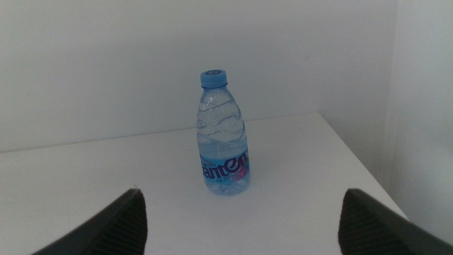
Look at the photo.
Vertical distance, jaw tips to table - 0.186 m.
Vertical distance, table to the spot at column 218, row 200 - 0.000 m.
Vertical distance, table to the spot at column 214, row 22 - 0.202 m.
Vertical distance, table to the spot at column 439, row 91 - 0.082 m.
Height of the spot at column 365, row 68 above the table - 0.086 m.
